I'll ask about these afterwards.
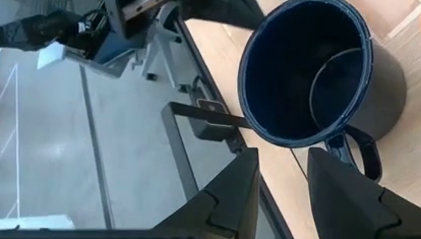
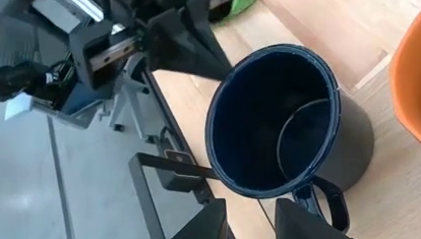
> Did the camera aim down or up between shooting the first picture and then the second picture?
up
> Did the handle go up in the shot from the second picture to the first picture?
yes
